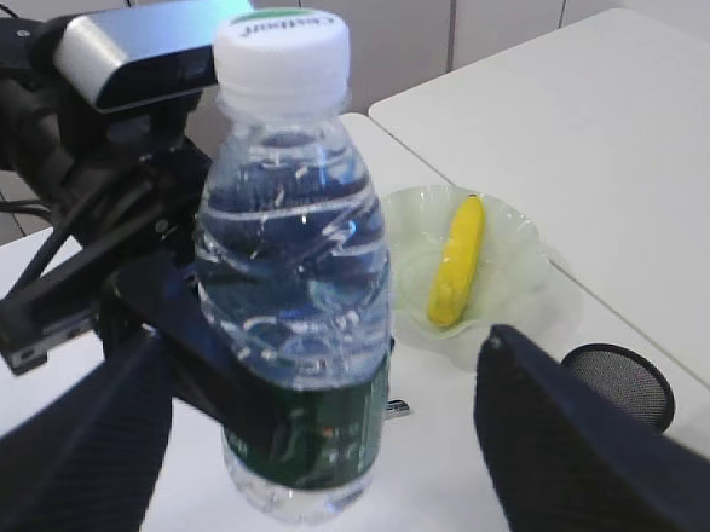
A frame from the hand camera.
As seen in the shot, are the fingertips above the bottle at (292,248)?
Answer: no
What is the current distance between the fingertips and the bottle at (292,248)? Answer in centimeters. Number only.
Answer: 6.9
